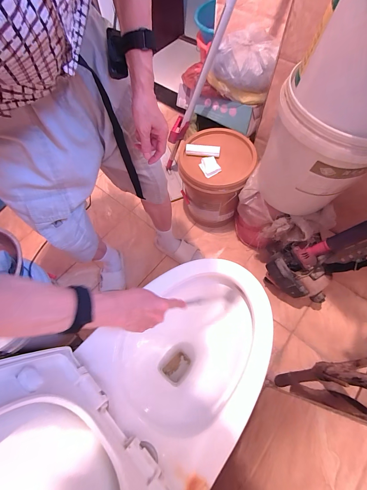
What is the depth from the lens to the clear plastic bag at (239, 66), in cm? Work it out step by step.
Opposite edges: (257, 27), (232, 100)
Actual size parallel to the image plane ≈ 29.7 cm
Size in the image = √((257 − 232)² + (100 − 27)²) = 77 px
Focal length ≈ 230 px
Depth = focal length × actual size / size in the image = 230 × 29.7 / 77 = 88.7 cm
